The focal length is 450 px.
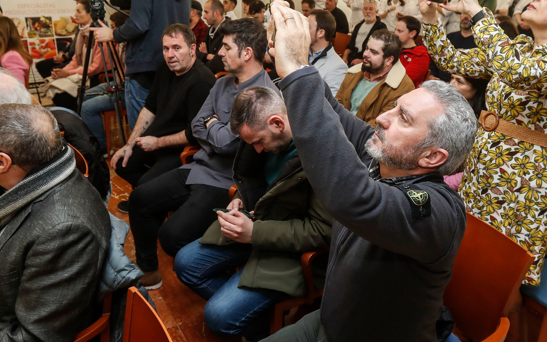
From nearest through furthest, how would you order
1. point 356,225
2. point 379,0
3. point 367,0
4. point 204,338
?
point 356,225 < point 204,338 < point 367,0 < point 379,0

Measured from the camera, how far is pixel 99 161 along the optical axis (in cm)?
197

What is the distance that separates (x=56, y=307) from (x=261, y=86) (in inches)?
38.6

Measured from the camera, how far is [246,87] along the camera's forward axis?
218 cm

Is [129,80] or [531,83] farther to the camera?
[129,80]

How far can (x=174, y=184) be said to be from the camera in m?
2.28

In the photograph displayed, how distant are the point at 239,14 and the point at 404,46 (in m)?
4.29

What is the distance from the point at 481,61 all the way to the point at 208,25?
3531mm

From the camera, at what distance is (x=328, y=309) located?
1164mm

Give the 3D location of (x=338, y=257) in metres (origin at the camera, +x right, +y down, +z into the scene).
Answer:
(0.17, 0.21, 1.13)

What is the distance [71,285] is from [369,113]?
188 centimetres

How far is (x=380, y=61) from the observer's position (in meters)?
2.57

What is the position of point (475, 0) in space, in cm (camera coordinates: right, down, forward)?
(72, -61, 151)

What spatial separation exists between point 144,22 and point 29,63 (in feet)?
3.40

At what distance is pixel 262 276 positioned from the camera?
1.59 metres

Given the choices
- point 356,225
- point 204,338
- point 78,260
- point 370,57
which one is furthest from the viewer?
point 370,57

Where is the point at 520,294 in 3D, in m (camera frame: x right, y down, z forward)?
(0.89, 0.44, 1.59)

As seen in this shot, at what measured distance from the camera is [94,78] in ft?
14.0

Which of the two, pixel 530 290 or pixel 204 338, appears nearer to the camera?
pixel 530 290

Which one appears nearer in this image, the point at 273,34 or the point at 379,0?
the point at 273,34

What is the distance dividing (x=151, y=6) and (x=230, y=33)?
1.20 meters

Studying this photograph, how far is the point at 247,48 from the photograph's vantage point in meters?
2.14

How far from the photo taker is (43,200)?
1.21 metres
